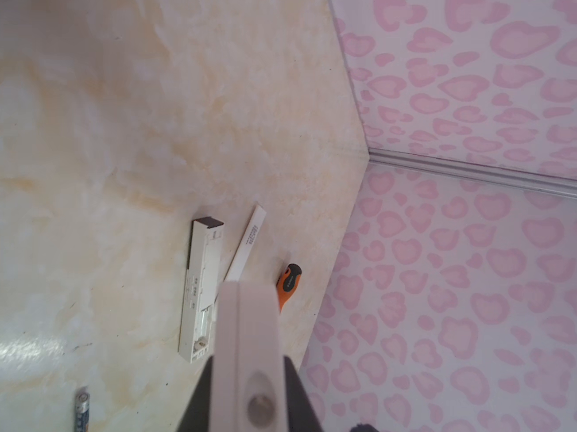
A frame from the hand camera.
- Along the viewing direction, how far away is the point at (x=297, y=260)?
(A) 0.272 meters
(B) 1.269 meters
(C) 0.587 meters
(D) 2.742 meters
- C
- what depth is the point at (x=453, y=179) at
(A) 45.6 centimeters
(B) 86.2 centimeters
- B
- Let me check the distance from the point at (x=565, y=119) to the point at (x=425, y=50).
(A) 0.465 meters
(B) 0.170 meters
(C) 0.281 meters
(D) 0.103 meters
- C
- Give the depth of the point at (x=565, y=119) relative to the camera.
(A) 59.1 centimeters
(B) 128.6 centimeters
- A
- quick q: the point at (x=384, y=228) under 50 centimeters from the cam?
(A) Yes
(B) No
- B
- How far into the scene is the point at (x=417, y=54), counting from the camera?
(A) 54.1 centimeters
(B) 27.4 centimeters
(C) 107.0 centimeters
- A
